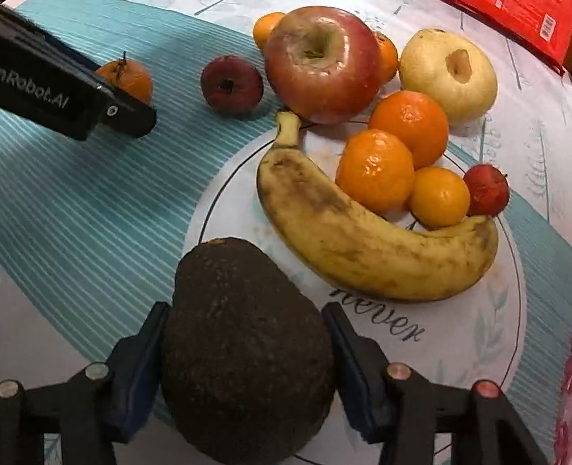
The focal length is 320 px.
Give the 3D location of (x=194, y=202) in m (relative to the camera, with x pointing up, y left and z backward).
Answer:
(0.015, 0.044, -0.152)

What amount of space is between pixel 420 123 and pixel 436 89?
0.165ft

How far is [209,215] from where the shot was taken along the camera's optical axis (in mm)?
150

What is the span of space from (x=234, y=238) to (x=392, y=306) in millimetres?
83

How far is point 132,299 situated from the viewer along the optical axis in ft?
0.420

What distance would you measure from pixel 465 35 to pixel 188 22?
0.324m

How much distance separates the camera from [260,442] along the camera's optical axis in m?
0.072

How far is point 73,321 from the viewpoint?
118mm

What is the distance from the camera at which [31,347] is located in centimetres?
10.8

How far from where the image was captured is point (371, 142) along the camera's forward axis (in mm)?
138

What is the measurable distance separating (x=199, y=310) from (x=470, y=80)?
0.202 metres

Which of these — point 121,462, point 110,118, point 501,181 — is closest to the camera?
point 121,462

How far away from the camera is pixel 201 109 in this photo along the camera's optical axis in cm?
17.7

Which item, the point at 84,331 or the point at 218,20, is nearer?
the point at 84,331

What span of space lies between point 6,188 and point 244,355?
0.175m

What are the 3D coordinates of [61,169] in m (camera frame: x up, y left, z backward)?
(0.036, 0.126, -0.147)

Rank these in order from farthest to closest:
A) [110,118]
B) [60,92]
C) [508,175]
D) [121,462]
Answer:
[508,175] → [110,118] → [121,462] → [60,92]

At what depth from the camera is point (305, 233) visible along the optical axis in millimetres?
127

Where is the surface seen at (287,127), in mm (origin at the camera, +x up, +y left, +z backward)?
(54, -2, -159)

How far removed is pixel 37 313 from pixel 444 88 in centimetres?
25.9

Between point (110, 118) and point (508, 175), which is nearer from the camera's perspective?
point (110, 118)

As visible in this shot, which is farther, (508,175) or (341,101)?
(508,175)

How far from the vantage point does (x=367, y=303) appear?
146 millimetres
